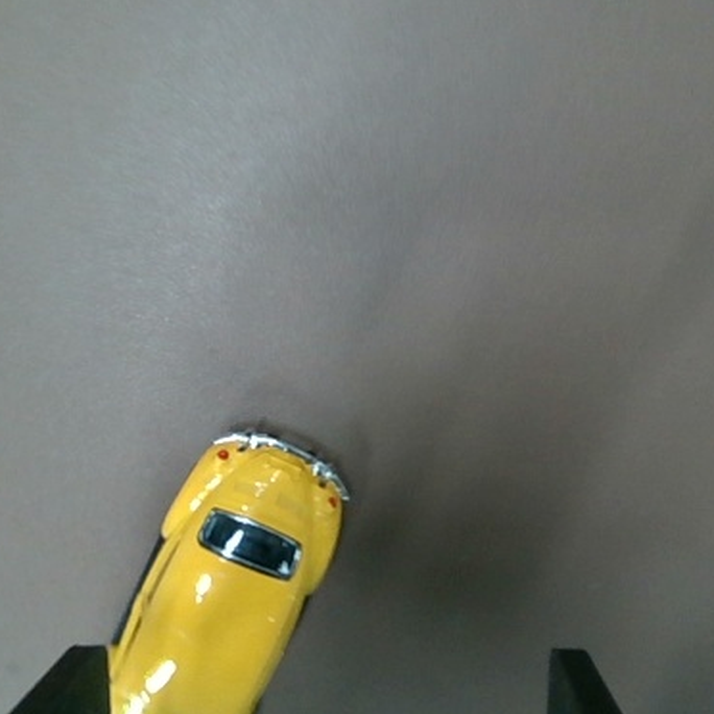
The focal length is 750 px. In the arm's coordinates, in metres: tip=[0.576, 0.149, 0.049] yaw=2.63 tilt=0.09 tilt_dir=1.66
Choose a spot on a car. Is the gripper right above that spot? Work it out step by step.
Car: at (225, 611)
Going straight down, the gripper lands at: (333, 563)
Offset right in the image ≈ -0.027 m
Offset up in the image ≈ 0.003 m
Image right, in the arm's axes = (cos(yaw), sin(yaw)) = (cos(2.63), sin(2.63)) = (-0.872, 0.490)
Image up, in the arm's axes = (-sin(yaw), cos(yaw)) = (-0.490, -0.872)
Move = offset right × image right + offset up × image up = -0.027 × (-0.872, 0.490) + 0.003 × (-0.490, -0.872) = (0.022, -0.016) m
New position = tip + move = (0.576, 0.149) + (0.022, -0.016) = (0.598, 0.133) m
Length of the move = √(0.022² + (-0.016)²) = 0.027 m
Lined up (within 0.02 m)? 0.027 ≥ 0.02, so no
